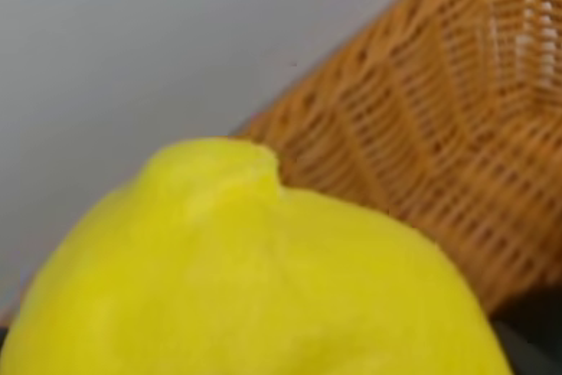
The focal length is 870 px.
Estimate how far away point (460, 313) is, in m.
0.089
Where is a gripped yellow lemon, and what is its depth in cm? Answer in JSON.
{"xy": [228, 326], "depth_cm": 7.8}
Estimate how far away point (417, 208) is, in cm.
28.4
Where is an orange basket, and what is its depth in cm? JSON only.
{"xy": [484, 114], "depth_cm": 30.0}
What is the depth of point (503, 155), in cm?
29.4
